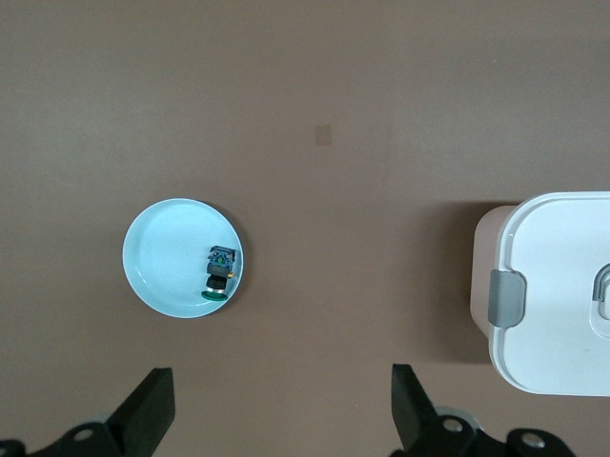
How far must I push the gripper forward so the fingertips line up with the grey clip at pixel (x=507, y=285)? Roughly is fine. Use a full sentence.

For the fingertips to be even with the grey clip at pixel (x=507, y=285), the arm must advance 24 centimeters.

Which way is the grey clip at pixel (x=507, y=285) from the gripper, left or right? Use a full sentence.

With respect to the fingers, the grey clip at pixel (x=507, y=285) is located on the right.

